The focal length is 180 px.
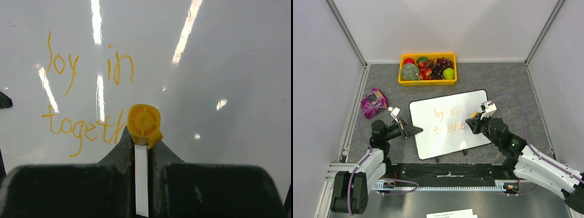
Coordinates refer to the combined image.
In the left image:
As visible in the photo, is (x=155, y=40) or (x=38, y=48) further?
(x=38, y=48)

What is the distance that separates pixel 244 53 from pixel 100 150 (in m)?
0.202

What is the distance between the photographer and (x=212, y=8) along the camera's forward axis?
16.3 centimetres

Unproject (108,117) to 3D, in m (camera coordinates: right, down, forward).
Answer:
(-0.045, 0.010, 0.223)

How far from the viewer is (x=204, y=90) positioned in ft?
0.605

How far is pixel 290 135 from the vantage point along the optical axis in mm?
175

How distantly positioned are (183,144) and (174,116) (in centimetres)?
3.6

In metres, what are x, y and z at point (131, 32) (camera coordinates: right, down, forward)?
(-0.014, -0.082, 0.188)

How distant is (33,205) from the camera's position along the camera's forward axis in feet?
0.095

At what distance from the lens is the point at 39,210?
0.093ft

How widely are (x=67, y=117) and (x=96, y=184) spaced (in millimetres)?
224

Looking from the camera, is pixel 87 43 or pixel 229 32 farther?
pixel 87 43

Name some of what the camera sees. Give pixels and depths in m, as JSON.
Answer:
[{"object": "whiteboard", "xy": [218, 68], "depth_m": 0.176}, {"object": "marker", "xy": [143, 121], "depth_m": 0.073}]

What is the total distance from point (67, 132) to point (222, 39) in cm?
22.1

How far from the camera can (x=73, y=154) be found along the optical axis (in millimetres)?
255

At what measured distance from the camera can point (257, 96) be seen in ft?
0.568

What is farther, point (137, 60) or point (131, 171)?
point (137, 60)

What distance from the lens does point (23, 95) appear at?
250mm
